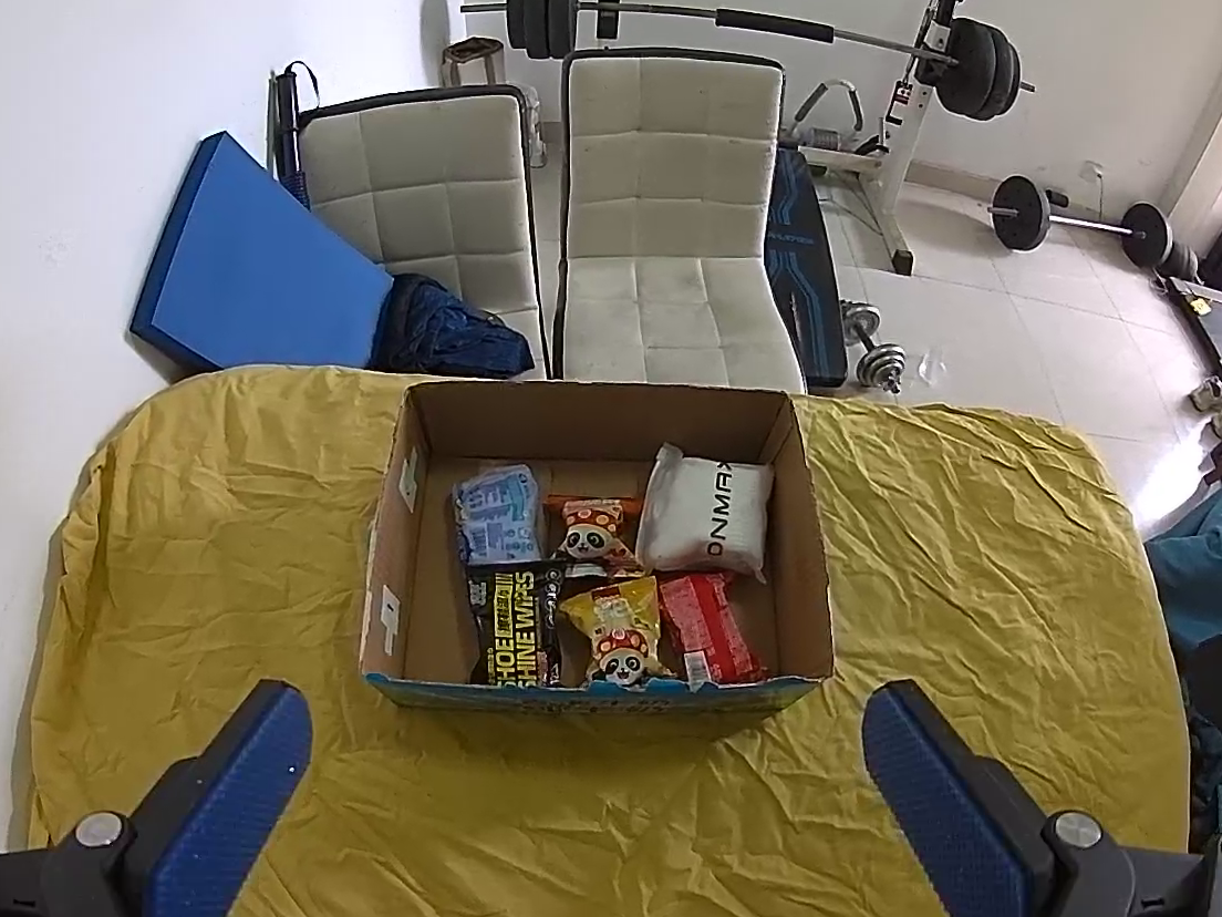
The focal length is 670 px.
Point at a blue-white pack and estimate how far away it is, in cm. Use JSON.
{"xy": [497, 515], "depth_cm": 57.7}
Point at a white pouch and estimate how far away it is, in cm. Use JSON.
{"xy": [704, 509], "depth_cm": 56.1}
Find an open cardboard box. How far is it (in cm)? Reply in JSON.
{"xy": [787, 497], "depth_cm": 56.7}
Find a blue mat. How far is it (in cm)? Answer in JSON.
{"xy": [246, 278], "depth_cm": 76.9}
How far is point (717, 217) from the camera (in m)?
1.22
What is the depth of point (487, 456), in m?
0.65
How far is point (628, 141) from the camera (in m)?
1.10
